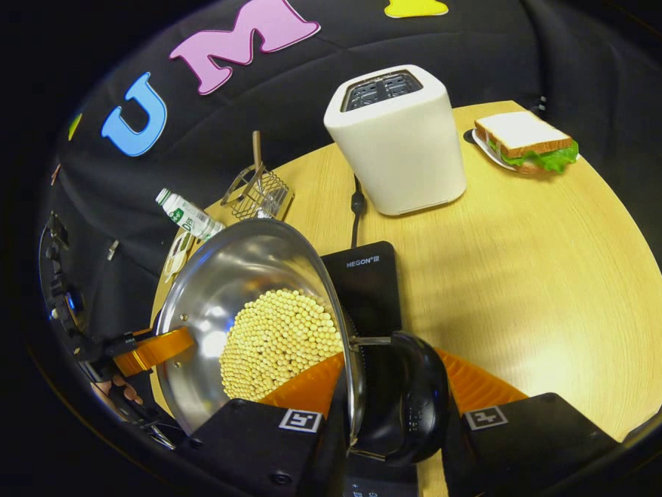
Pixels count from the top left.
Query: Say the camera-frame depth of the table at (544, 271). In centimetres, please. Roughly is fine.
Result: around 16 centimetres
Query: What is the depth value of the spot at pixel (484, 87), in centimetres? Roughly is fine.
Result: around 44 centimetres
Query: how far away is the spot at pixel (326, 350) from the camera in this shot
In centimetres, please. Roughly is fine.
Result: around 17 centimetres
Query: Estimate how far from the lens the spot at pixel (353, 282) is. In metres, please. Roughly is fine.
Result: around 0.22 metres
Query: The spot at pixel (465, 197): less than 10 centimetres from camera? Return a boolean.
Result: false
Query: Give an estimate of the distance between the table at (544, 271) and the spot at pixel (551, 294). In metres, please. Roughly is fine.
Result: around 0.03 metres
